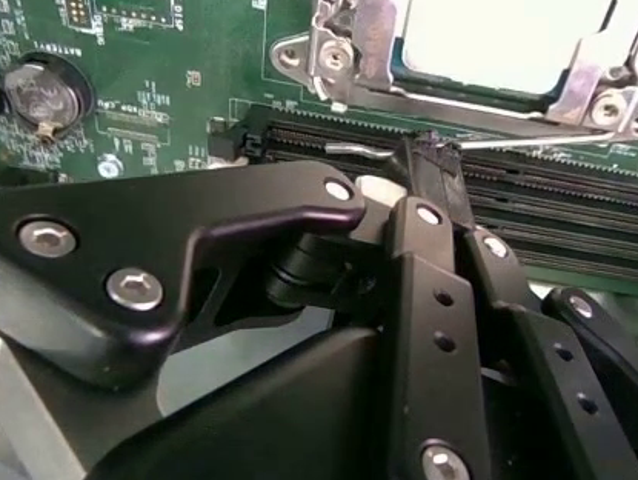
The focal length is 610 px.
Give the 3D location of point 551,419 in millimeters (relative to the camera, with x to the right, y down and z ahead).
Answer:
(31, 24, 79)

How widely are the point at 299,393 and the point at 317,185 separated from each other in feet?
0.14

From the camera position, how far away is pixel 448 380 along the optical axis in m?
0.08

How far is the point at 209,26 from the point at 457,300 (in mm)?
101

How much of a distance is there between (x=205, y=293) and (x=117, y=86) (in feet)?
0.31

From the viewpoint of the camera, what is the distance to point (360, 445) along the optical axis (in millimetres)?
72

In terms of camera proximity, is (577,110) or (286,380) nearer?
(286,380)

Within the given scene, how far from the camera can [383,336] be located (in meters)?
0.09

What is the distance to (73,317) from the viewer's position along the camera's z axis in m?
0.07

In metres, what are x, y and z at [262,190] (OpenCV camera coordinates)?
(-0.009, -0.008, 0.102)

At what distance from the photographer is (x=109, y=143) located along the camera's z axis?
0.19 m

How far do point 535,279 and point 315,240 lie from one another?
0.11m

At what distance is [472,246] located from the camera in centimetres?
11.9

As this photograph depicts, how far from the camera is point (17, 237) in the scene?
2.96 inches

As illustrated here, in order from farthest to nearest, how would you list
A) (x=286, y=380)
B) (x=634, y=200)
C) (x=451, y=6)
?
(x=634, y=200) → (x=451, y=6) → (x=286, y=380)

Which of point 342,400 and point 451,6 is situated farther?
point 451,6

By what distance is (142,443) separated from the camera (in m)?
0.06

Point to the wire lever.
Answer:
[548, 139]
